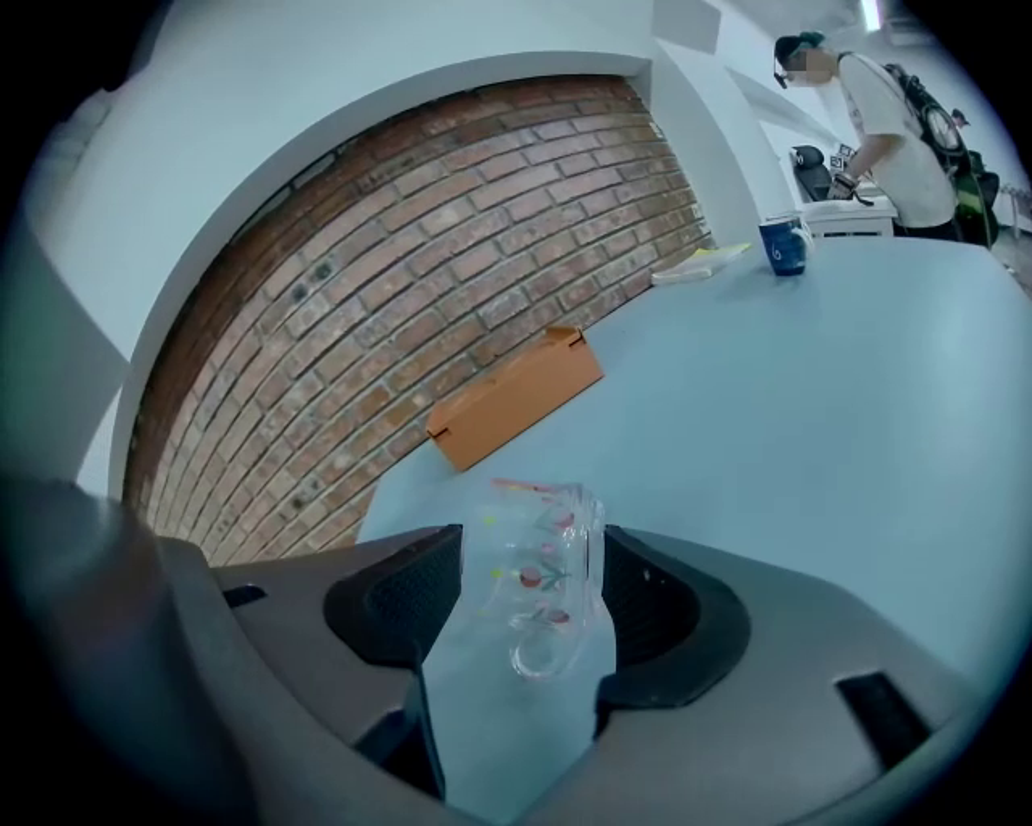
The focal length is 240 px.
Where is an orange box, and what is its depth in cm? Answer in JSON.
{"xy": [518, 397], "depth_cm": 30.9}
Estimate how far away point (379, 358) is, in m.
0.471
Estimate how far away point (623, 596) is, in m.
0.070
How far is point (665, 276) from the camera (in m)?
0.541
